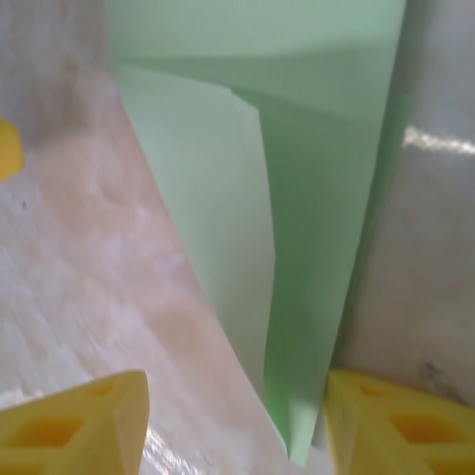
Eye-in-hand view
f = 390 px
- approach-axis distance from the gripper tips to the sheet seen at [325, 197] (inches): 0.6
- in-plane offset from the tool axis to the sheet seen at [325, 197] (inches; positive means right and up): (+0.8, +1.7)
